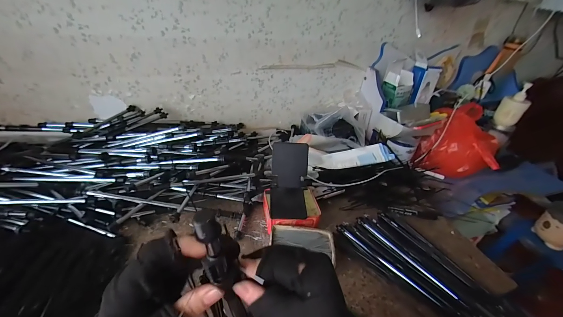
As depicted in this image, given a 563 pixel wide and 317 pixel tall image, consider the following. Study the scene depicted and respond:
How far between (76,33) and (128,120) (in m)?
0.223

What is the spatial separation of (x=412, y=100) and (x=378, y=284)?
2.244ft

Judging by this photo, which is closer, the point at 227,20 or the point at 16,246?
the point at 16,246

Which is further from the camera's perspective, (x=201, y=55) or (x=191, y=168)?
(x=201, y=55)

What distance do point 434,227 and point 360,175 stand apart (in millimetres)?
216

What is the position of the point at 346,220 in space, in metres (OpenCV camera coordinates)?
(0.157, 0.151, 0.599)

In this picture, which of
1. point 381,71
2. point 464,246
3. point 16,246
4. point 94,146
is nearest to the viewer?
point 16,246

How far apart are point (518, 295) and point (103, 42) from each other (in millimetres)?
1891

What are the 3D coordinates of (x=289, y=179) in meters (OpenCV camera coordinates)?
(0.018, 0.046, 0.542)

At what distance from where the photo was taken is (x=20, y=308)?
1.187 ft

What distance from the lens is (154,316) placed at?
17.5 cm

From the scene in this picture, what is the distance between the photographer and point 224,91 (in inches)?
30.34

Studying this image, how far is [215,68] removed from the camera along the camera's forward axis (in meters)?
0.724

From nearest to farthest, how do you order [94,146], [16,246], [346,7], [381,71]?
[16,246], [94,146], [346,7], [381,71]

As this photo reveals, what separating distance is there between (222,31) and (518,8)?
1.059 metres

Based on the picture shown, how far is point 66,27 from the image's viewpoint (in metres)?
0.578

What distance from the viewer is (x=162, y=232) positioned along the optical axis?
537mm

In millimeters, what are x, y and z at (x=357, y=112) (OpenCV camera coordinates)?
(261, -157, 856)

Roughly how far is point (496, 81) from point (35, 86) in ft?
4.990

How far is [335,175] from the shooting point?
714mm

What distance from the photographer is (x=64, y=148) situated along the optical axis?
62.7 cm

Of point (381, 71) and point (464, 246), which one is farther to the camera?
point (381, 71)

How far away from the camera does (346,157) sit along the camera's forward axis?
0.720m
